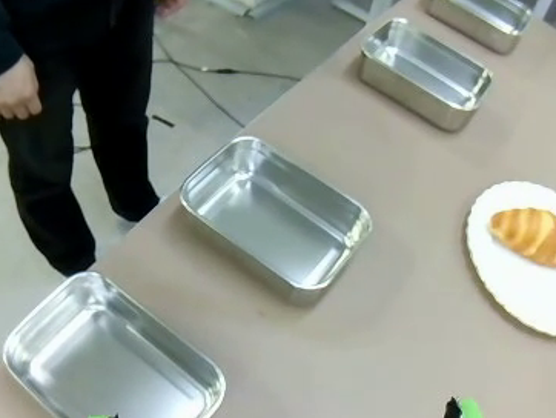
Question: Please tell me the depth of the surface at x=303, y=234 as seen from the camera. Report lengths in centimeters.
Answer: Looks like 62.4 centimetres.

Question: Please tell me the depth of the surface at x=255, y=157 as seen from the camera. Report lengths in centimeters.
Answer: Looks like 63.2 centimetres.

Question: Please tell me the depth of the surface at x=533, y=132 as seen from the camera. Report lengths in centimeters.
Answer: Looks like 80.4 centimetres.

Question: Please tell me the depth of the surface at x=518, y=328 as seen from the camera. Report lengths in centimeters.
Answer: Looks like 60.0 centimetres.

Question: Please tell me the depth of the surface at x=244, y=34 as seen from the camera. Report lengths in centimeters.
Answer: Looks like 224.5 centimetres.

Question: Please tell me the depth of the surface at x=409, y=237 as seen from the camera. Report lengths in centimeters.
Answer: Looks like 65.1 centimetres.

Question: Give me the range from the camera to the surface at x=237, y=8. Report lengths in centimeters.
Answer: Roughly 232.6 centimetres.

Question: What distance is there between the surface at x=409, y=237 and the surface at x=518, y=328? Report lengths in centimeters.
Answer: ~16.9 centimetres

